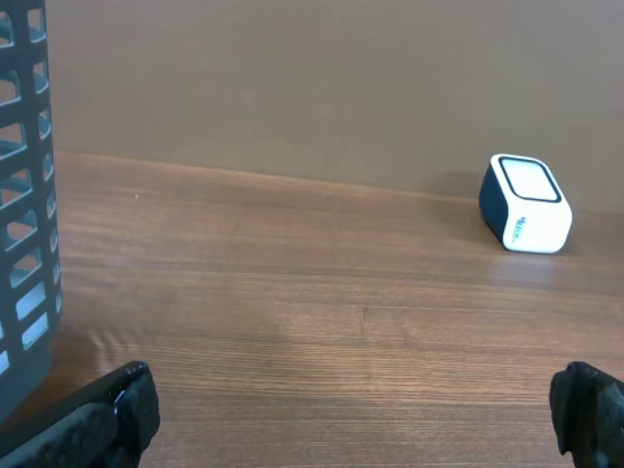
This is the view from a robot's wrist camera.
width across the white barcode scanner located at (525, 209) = 121 mm.
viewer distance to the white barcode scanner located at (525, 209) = 515 mm.
